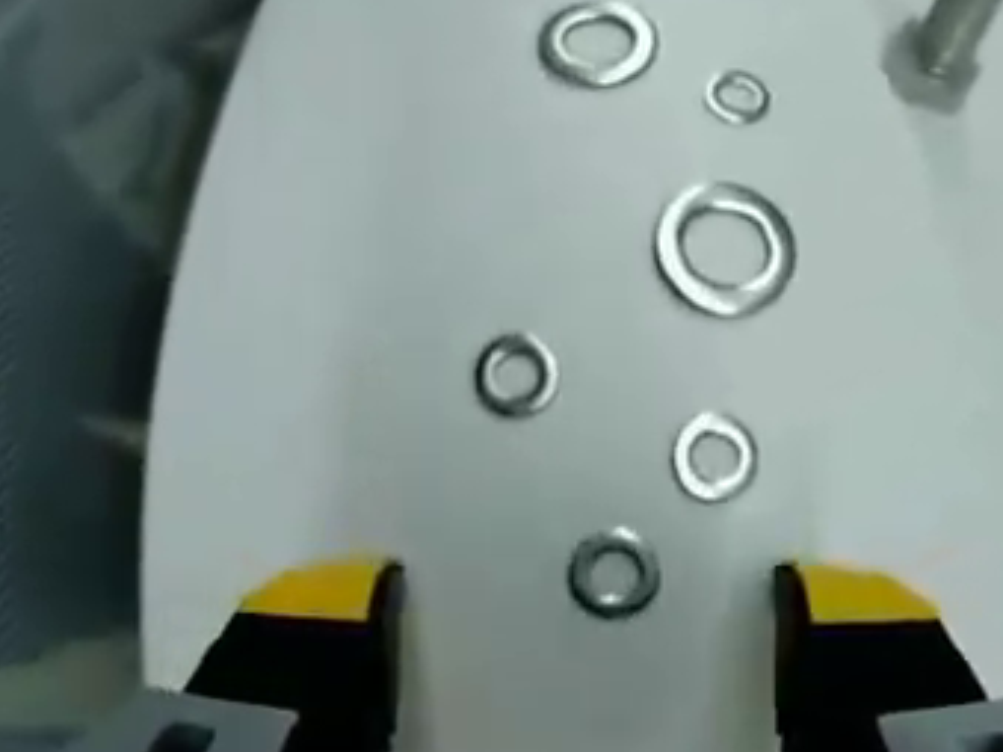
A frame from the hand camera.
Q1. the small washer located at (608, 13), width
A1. About 35mm, judging by the image.

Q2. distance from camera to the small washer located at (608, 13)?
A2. It's 183mm away.

